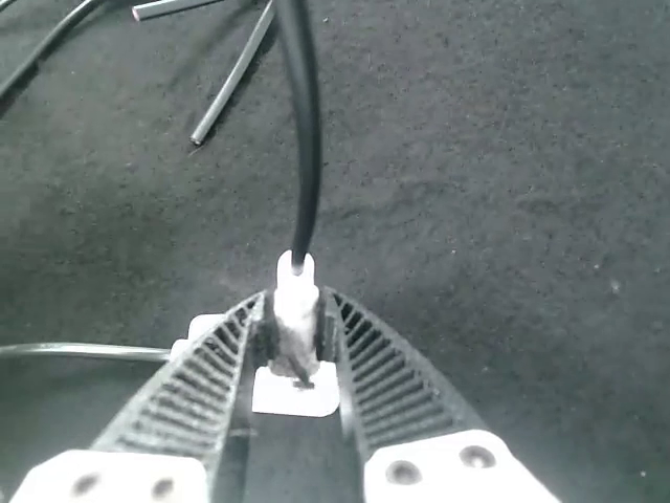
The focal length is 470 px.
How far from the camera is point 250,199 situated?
17.6 cm

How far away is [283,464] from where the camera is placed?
15.4cm

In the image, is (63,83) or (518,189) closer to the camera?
(518,189)

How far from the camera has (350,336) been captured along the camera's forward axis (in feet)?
0.364

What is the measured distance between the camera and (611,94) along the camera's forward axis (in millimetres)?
166

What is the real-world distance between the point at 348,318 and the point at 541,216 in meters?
0.082

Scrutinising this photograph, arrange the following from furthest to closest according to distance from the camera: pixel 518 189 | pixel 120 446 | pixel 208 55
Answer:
pixel 208 55 → pixel 518 189 → pixel 120 446

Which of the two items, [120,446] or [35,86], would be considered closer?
[120,446]

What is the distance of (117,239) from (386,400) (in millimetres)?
131

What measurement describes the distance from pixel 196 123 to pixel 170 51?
35mm

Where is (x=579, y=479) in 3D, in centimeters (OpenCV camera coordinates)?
(7.4, 7.0, 14.1)

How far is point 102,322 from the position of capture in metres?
0.173

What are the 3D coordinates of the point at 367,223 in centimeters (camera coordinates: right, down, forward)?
(1.4, -0.7, 16.8)

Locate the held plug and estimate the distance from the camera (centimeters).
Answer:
(295, 310), 12.6 centimeters

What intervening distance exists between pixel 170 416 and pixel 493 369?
105 millimetres

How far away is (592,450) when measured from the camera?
0.468ft

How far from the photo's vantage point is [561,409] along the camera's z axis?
14.6 centimetres

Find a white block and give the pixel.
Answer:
(295, 396)

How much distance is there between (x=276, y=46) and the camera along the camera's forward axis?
190 mm
